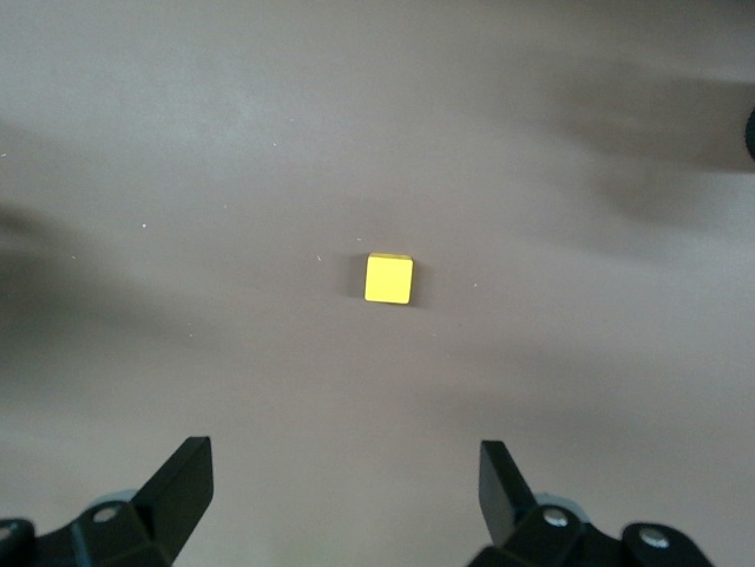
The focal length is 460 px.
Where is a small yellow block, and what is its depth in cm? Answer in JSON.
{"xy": [389, 271], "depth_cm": 51.0}
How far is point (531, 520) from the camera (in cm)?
10.5
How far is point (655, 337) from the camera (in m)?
0.56
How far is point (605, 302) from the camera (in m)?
0.55
